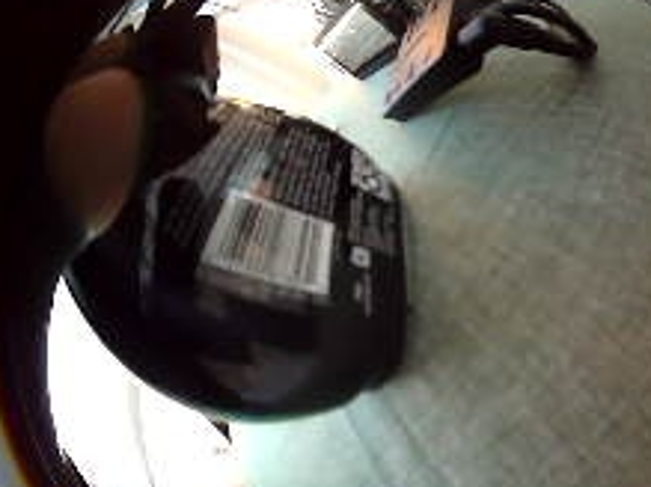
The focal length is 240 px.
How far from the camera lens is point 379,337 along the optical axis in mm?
72

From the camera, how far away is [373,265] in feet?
0.268

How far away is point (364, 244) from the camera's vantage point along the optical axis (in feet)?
0.274

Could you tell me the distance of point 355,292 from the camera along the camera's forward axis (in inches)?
2.87

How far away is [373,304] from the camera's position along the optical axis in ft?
0.243

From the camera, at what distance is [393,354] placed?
0.074 m

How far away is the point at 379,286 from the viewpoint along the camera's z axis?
79 mm

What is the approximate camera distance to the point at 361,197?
95mm
